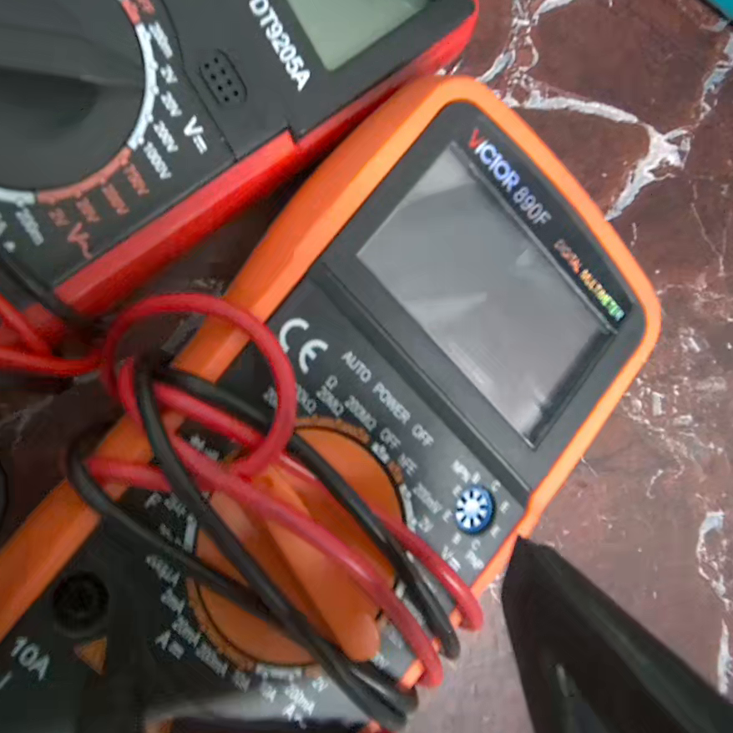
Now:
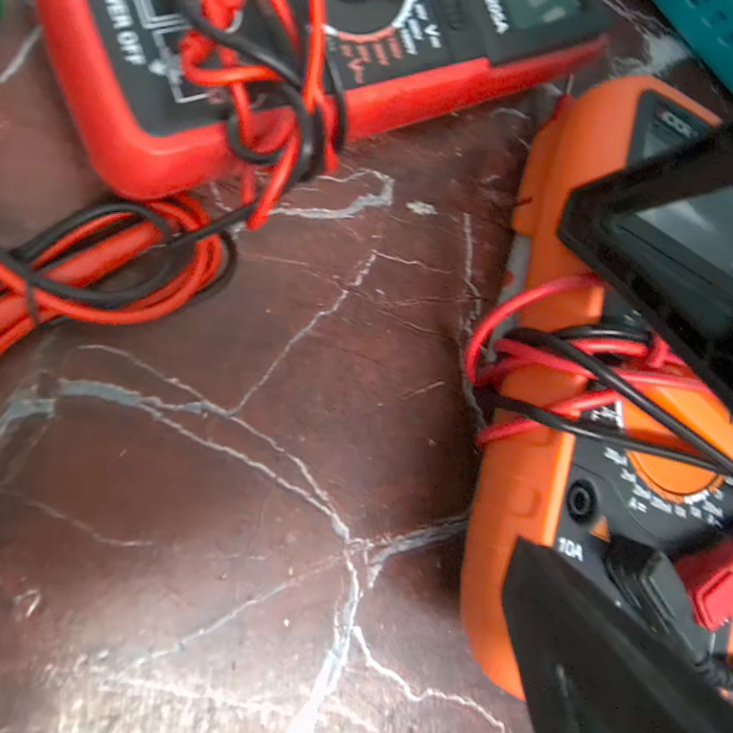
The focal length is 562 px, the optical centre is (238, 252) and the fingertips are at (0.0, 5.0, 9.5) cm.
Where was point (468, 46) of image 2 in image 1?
[253, 127]
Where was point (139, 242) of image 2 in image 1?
out of view
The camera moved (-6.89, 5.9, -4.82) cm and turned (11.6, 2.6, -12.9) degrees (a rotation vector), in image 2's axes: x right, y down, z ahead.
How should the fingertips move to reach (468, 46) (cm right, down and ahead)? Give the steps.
Match in image 1: (253, 127)
Lens distortion: small
Without the rotation = (253, 127) rotated by (-11.6, -2.6, 12.9) degrees = (242, 245)
Parallax in x = 242 - 468 = -226 px
Pixels from centre = 242 - 238 = 4 px
Depth = (focal length * move right - pixels from centre * move ahead) / parallax = (562 * (-6.89) - 4 * (-4.82)) / (-226) = (-3872.18 - (-19.28)) / (-226) = -3852.9 / (-226) = 17.0 cm
Right of the camera ≈ 7.0 cm
Down from the camera ≈ -5.9 cm
From the fingertips = (right, down, depth) - fingertips = (7.0, -5.9, 17.0) - (0.0, 5.0, 9.5) = (7.0, -10.9, 7.5) cm
Between the fingers? no
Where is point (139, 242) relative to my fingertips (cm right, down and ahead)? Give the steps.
Match in image 1: out of view, so can't triangulate
Depth ≈ 14.7 cm
Right of the camera = (x - centre x) * depth / focal length = (139 - 238) * 14.7 / 562 = -2.6 cm
Down from the camera = (y - centre y) * depth / focal length = (242 - 252) * 14.7 / 562 = -0.3 cm
From the fingertips = (right, down, depth) - fingertips = (-2.6, -0.3, 14.7) - (0.0, 5.0, 9.5) = (-2.6, -5.3, 5.2) cm
Between the fingers? no
